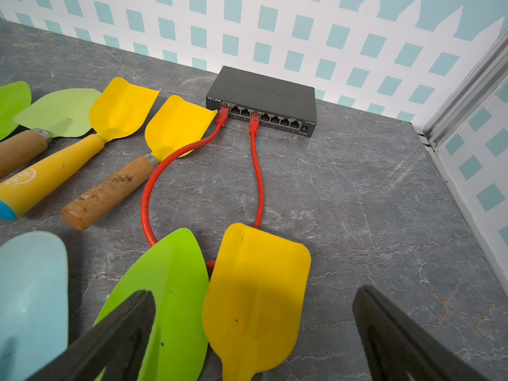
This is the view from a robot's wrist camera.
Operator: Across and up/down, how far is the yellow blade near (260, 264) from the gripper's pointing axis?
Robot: It's 4 mm right and 47 mm down.
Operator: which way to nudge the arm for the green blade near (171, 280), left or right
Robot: Left, as far as I can tell.
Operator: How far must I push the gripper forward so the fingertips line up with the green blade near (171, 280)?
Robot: Close to 52 mm.
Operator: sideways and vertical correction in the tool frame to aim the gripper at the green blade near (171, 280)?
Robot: Move the gripper 64 mm left and 46 mm down.
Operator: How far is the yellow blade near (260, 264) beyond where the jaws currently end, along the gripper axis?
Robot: Approximately 70 mm.
